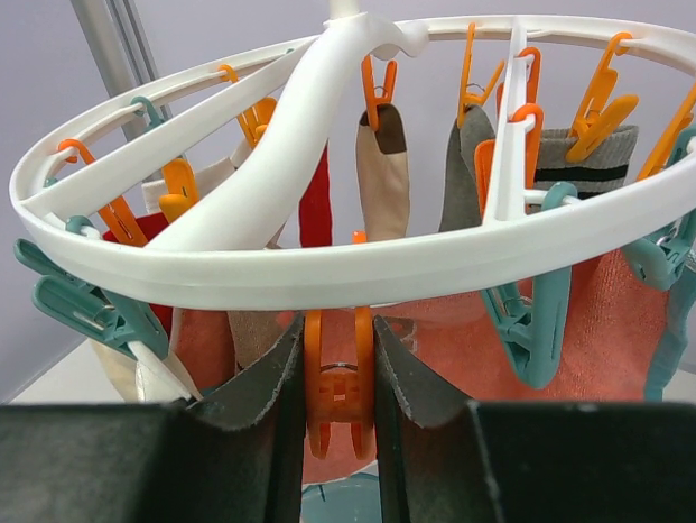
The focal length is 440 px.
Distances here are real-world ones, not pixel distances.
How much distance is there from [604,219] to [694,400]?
62.3cm

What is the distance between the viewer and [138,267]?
11.5 centimetres

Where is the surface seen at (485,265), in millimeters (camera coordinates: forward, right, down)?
(107, 34, 1)

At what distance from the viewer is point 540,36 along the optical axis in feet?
0.924

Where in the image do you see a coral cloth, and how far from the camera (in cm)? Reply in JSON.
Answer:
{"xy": [616, 331], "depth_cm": 25.8}

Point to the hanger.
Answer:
(326, 268)

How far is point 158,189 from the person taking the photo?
0.777ft

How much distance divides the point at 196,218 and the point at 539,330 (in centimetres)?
11.7

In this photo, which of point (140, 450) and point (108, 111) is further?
point (108, 111)

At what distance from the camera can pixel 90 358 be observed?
0.701 metres

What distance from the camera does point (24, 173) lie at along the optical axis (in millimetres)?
185

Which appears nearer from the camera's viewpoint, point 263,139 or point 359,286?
point 359,286

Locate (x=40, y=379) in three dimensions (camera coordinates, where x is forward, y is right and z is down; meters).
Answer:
(0.674, -0.480, 0.185)

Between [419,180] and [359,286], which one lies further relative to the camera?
[419,180]

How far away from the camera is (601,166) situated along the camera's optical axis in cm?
26.9

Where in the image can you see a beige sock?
(383, 174)

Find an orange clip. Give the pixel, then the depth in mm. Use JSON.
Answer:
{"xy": [339, 386], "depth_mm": 126}

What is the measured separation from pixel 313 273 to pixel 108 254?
0.060 metres

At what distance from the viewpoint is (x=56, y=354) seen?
751 millimetres

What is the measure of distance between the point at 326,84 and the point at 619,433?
0.169 metres

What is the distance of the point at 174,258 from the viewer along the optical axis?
0.359 feet
